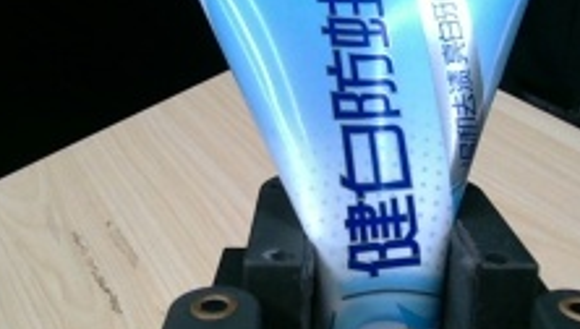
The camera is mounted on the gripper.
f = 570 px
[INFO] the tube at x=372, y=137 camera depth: 3 in
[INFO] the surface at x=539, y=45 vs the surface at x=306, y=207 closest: the surface at x=306, y=207
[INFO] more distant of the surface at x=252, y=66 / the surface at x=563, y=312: the surface at x=252, y=66
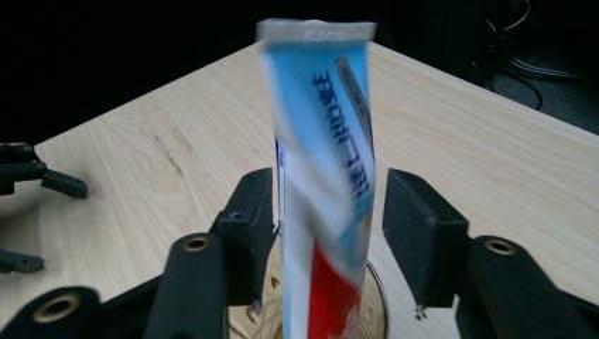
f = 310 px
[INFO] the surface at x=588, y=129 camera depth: 47 in
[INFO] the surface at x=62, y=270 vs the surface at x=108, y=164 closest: the surface at x=62, y=270
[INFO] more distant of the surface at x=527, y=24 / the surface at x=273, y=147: the surface at x=527, y=24
